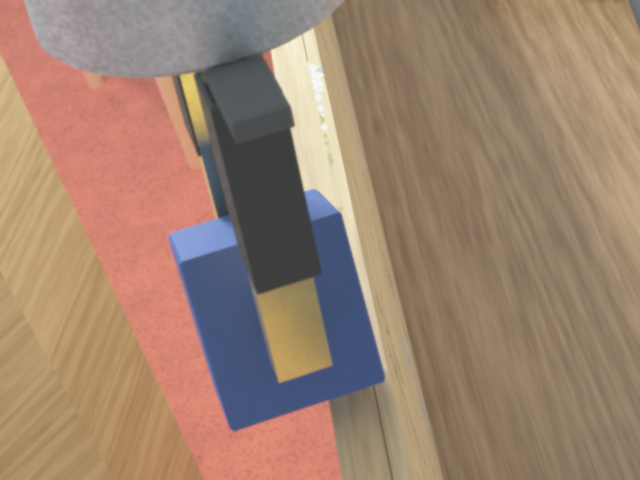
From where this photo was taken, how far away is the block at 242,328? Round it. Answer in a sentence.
The camera is separated from the block at 242,328 by 15 in.
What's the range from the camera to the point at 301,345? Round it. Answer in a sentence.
Judging by eye, the point at 301,345 is 15 in from the camera.
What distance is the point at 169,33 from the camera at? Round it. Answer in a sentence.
The point at 169,33 has a depth from the camera of 12 in.
